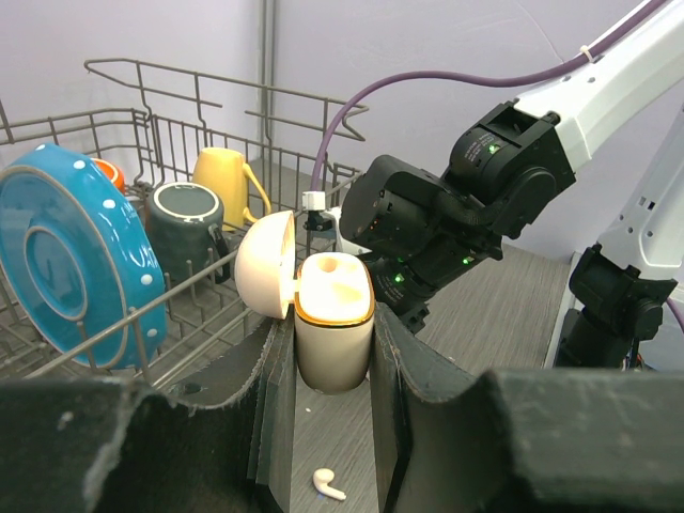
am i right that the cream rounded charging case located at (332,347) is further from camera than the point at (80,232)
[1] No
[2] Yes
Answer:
1
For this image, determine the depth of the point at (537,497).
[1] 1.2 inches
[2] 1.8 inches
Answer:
1
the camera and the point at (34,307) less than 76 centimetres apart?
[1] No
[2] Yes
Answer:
2
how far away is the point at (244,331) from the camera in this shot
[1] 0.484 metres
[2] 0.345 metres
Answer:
1
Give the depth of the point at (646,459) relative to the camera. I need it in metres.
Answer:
0.030 metres.
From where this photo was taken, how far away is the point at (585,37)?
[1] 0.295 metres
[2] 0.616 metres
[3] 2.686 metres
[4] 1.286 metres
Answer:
2
